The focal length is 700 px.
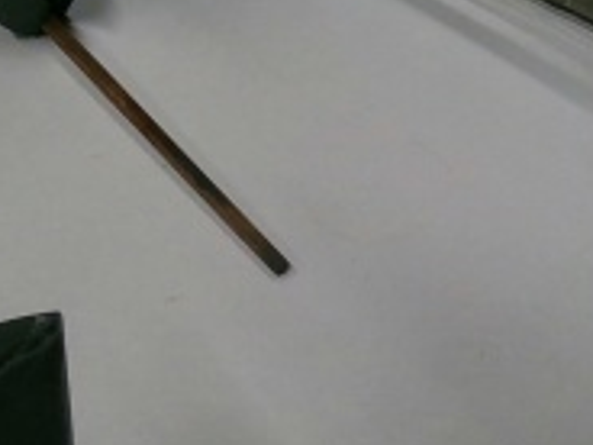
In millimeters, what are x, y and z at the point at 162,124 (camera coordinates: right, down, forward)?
(-39, -29, 213)

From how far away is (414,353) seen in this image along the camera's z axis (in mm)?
146

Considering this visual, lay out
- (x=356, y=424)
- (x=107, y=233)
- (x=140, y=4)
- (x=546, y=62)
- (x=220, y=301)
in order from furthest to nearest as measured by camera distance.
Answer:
(x=140, y=4)
(x=546, y=62)
(x=107, y=233)
(x=220, y=301)
(x=356, y=424)

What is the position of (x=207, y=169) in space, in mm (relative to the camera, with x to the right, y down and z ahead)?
(-24, -14, 196)

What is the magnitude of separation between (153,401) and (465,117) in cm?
11.3

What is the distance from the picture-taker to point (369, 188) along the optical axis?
18.2 centimetres

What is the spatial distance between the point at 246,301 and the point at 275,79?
3.36 inches

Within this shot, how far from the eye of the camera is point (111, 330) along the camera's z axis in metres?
0.16

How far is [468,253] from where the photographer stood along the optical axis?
162 mm

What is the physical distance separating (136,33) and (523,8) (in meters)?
0.13

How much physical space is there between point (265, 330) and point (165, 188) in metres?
0.06

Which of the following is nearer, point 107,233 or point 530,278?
point 530,278

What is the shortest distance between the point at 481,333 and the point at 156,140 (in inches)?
4.32

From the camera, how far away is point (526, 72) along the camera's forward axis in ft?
0.68

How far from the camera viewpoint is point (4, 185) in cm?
20.3

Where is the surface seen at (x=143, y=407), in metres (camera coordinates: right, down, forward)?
(-0.032, 0.039, 0.146)

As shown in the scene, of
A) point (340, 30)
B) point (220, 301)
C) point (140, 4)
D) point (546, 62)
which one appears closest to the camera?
point (220, 301)

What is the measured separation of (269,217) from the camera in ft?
0.59

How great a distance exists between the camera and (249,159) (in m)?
0.20

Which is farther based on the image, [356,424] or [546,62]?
[546,62]

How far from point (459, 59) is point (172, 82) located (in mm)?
89

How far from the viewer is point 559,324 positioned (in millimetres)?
145

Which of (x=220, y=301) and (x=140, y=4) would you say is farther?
(x=140, y=4)
